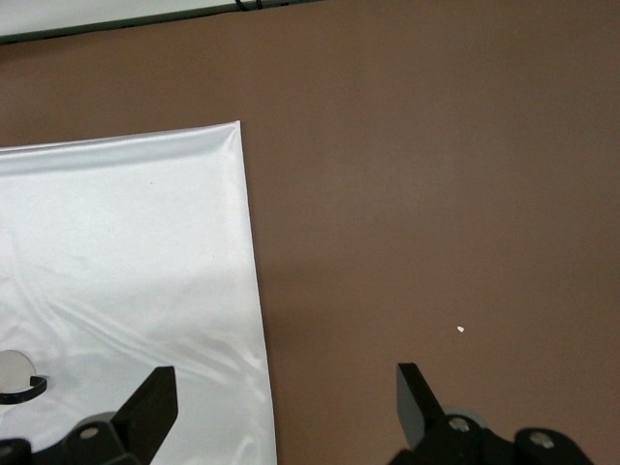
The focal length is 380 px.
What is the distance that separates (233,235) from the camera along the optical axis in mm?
581

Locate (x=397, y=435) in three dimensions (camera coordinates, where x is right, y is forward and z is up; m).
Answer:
(0.132, 0.577, -0.312)

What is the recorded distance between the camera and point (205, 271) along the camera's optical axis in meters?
0.584

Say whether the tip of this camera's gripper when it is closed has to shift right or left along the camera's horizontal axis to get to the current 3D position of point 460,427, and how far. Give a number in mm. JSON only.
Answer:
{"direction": "right", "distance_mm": 51}

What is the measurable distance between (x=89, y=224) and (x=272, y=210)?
0.960 feet

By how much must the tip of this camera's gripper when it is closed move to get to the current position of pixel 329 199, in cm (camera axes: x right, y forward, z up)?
(3.8, 41.0, 11.3)

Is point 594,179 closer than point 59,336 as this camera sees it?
Yes

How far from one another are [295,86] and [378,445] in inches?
22.38

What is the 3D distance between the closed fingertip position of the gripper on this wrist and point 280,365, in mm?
445

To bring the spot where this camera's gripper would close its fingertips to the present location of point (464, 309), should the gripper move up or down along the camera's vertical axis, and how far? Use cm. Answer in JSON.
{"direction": "down", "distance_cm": 5.5}

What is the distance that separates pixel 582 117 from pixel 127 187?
0.702 metres

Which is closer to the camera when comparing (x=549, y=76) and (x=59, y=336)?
(x=549, y=76)

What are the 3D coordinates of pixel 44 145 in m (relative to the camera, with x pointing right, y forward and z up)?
(-0.426, 0.590, 0.140)

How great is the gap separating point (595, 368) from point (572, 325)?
7.3cm

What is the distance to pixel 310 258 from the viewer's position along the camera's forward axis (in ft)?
1.894

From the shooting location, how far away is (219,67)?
577 millimetres

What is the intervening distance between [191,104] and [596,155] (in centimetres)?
61.9

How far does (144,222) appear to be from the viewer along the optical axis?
586 millimetres

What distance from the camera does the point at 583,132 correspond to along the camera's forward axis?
0.555m

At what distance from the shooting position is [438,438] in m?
0.099

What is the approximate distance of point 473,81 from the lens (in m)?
0.560

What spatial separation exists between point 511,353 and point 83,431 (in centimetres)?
60.5

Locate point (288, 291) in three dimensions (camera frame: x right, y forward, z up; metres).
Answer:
(-0.037, 0.580, -0.088)

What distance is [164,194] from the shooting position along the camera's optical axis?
0.584m
